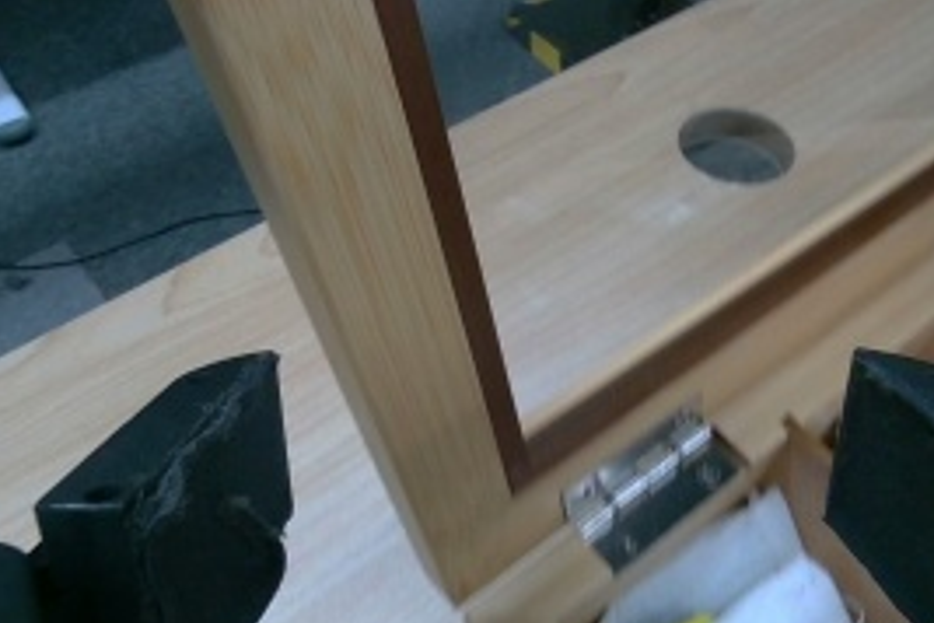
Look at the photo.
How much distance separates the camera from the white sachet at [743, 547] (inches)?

It's roughly 6.7 inches from the lens.

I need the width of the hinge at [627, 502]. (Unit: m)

The hinge at [627, 502]: about 0.017 meters.

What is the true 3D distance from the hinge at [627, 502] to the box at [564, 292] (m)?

About 0.141 meters.

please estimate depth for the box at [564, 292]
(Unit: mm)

Somewhere near 279 millimeters.

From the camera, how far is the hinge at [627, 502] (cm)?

Around 15.2 centimeters.

